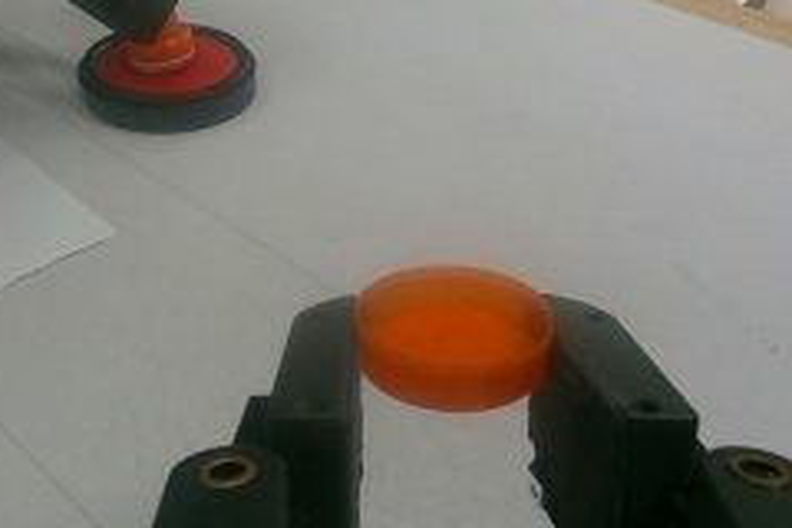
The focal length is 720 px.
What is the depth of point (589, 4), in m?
0.385
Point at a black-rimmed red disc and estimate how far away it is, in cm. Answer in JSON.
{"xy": [179, 100], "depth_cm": 26.5}
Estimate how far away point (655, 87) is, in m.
0.322
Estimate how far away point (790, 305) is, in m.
0.224
